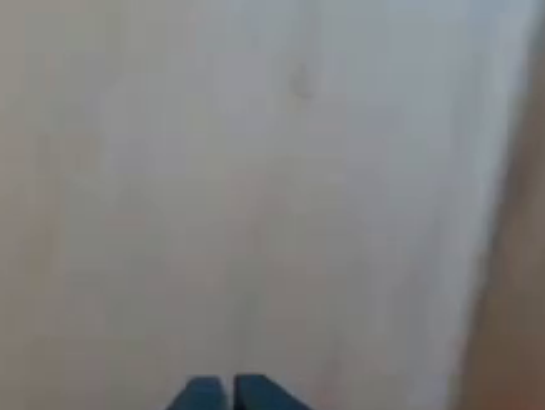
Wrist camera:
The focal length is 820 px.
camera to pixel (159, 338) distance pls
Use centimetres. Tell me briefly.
The camera is separated from pixel (159, 338) by 11.7 cm.

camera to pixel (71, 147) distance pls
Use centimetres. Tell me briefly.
The camera is separated from pixel (71, 147) by 11.9 cm.

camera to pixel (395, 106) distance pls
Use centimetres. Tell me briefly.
The camera is separated from pixel (395, 106) by 12.3 cm.

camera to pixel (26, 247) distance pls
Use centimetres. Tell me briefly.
The camera is separated from pixel (26, 247) by 11.7 cm.

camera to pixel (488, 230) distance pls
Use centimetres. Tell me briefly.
The camera is separated from pixel (488, 230) by 12.2 cm.

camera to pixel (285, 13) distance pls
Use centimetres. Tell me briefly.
The camera is separated from pixel (285, 13) by 12.3 cm.

